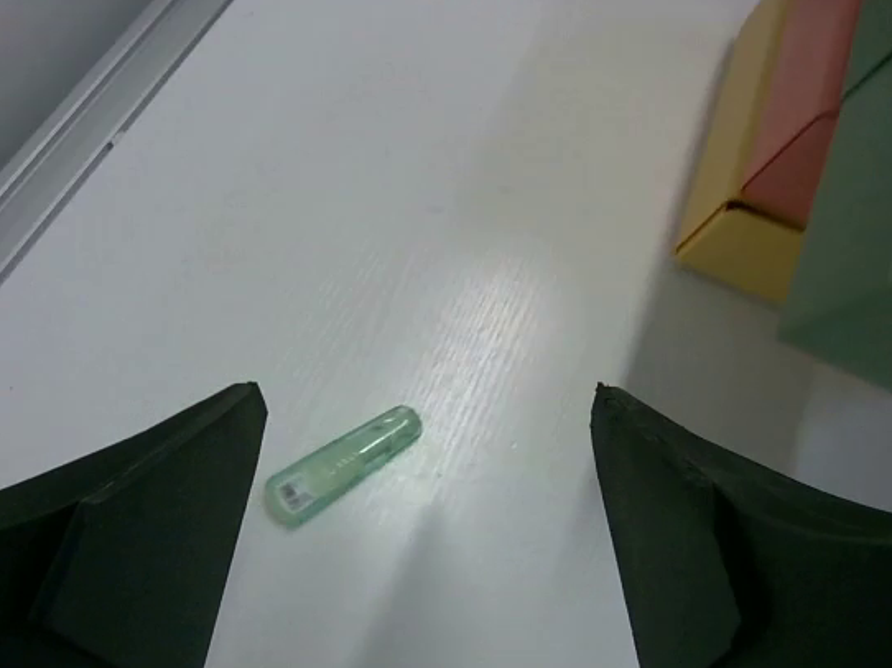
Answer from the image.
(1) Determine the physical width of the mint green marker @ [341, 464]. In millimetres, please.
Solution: ~25 mm
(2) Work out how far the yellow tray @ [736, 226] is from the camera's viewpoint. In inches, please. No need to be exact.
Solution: ~14 in
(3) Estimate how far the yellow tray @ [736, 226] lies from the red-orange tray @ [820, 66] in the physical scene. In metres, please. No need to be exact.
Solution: ~0.09 m
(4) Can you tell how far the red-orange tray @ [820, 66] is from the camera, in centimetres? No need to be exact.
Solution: ~28 cm
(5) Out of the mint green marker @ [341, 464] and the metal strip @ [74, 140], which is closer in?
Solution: The mint green marker
